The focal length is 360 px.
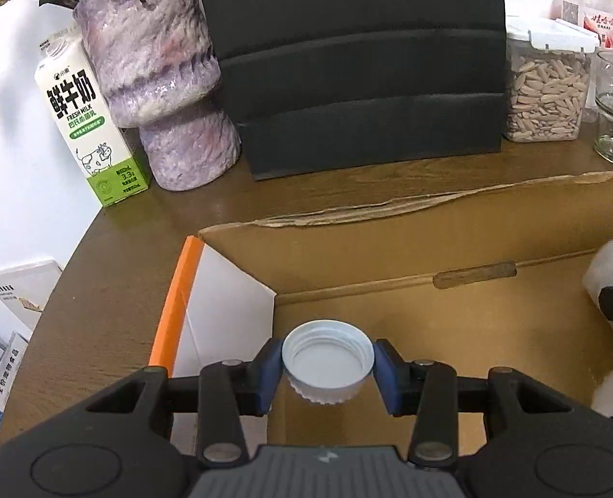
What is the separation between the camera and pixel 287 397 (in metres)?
0.19

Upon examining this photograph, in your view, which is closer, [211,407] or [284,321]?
[211,407]

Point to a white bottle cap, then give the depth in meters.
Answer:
[327,366], 0.138 meters

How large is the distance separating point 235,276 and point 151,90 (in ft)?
0.69

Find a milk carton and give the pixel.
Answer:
[85, 123]

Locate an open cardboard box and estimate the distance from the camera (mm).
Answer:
(428,220), 190 mm

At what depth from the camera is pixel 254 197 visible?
343 millimetres

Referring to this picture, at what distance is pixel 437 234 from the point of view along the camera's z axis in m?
0.20

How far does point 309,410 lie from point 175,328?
0.08m

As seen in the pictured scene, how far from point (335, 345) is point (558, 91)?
1.074 ft

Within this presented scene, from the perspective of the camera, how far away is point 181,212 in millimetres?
356

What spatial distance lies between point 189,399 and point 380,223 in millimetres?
136

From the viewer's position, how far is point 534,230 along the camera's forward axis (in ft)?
0.62

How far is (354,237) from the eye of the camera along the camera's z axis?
19.9 centimetres

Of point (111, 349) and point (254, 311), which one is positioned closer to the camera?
point (254, 311)

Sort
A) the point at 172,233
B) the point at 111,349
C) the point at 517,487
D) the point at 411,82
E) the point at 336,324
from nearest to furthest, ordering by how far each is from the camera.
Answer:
the point at 517,487
the point at 336,324
the point at 111,349
the point at 411,82
the point at 172,233

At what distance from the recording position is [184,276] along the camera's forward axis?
173 mm

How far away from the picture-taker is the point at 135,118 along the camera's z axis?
0.993ft

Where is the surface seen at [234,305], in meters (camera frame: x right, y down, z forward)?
(-0.040, 0.031, 0.195)

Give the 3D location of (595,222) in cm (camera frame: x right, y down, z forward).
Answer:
(19.0, -1.9, 18.1)
